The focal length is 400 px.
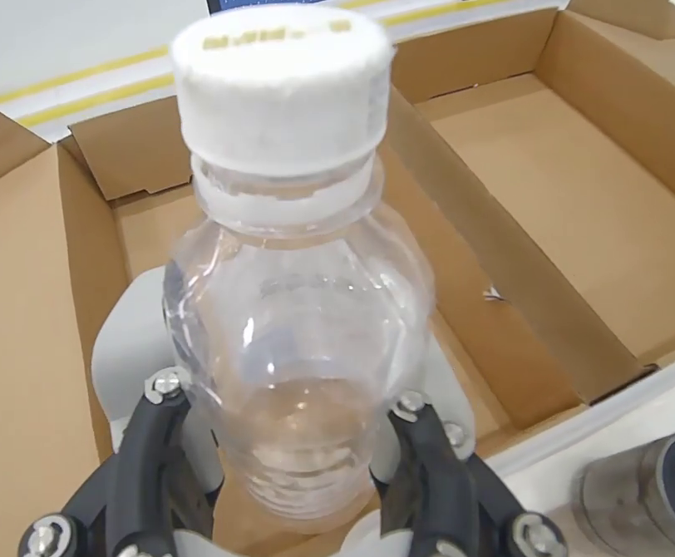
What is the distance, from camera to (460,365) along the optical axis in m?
0.263

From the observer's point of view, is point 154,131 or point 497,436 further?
point 154,131

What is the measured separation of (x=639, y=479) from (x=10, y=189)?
0.409 metres

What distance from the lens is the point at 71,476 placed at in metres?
0.161

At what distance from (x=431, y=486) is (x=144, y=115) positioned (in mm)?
322

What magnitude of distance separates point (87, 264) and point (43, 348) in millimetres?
68

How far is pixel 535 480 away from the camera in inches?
8.83

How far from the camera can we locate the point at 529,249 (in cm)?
24.4

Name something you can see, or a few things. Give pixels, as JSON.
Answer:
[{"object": "clear plastic bottle", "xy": [291, 330]}]

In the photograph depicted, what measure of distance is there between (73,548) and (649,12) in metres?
0.665

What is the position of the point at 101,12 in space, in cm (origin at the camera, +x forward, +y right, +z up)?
(174.7, -106.7, 121.4)

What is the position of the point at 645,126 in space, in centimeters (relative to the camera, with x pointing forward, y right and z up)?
(36.5, 27.0, 13.3)

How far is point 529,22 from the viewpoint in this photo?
40.5cm

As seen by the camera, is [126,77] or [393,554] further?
[126,77]

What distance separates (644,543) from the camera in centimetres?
17.4

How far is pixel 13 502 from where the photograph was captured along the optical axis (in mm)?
159

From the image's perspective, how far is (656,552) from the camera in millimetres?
171

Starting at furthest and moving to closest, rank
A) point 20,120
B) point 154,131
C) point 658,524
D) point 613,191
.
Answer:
point 20,120
point 613,191
point 154,131
point 658,524
